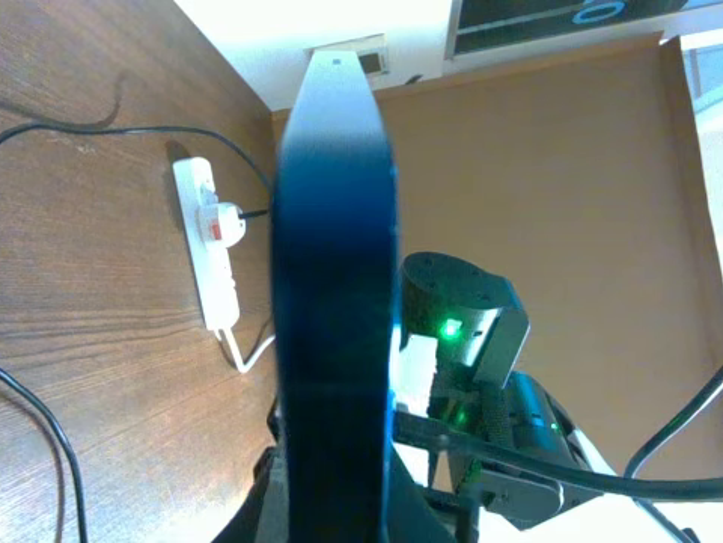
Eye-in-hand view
Q: Can you estimate how far the socket at [207, 243] is from the point at [336, 257]?
A: roughly 0.540 meters
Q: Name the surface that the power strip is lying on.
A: It is lying on a brown wood-grain surface.
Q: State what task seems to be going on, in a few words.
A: Possibly plugging in or unplugging a plug
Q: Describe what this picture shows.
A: A dark gripper finger fills the middle of the view, with a white power strip holding a white plug on a brown wood-grain surface to the left, and black robotic equipment with green lights and cables to the right.
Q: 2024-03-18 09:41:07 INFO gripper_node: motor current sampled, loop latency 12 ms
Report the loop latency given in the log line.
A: 12 ms
